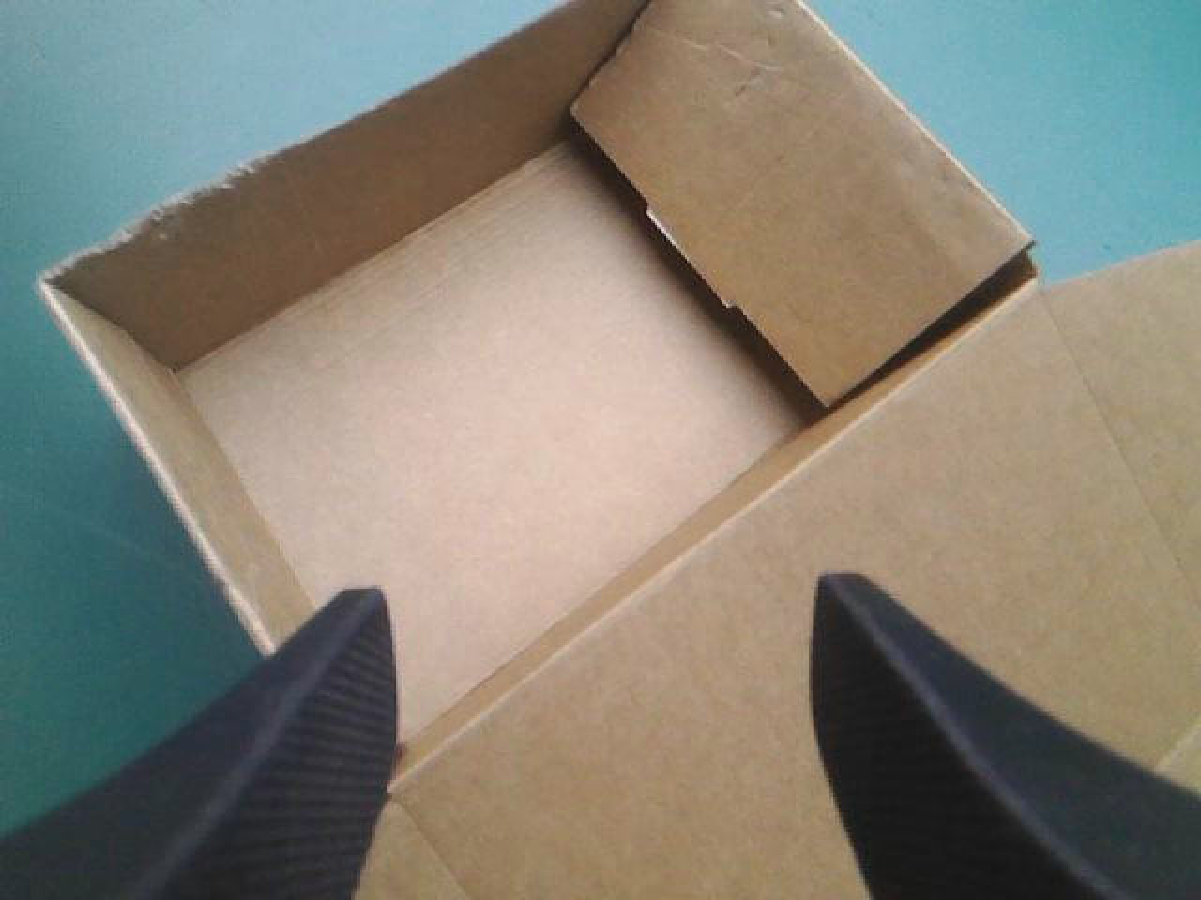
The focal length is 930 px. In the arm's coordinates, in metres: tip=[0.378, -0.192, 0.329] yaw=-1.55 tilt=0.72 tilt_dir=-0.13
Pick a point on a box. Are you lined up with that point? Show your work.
Box: pixel (485, 375)
Spot straight below the gripper: (519, 708)
Gap right in the image: about -0.014 m
Gap up in the image: about 0.137 m
Image right, in the arm's axes = (cos(yaw), sin(yaw)) = (cos(-1.55), sin(-1.55)) = (0.021, -1.000)
Image up, in the arm's axes = (-sin(yaw), cos(yaw)) = (1.000, 0.021)
Move = gap right * image right + gap up * image up = -0.014 * (0.021, -1.000) + 0.137 * (1.000, 0.021) = (0.137, 0.017) m
Goal = tip + move = (0.378, -0.192) + (0.137, 0.017) = (0.515, -0.175) m
Length of the move = sqrt(0.137^2 + 0.017^2) = 0.138 m
Lined up (within 0.02 m)? 0.138 >= 0.02, so no
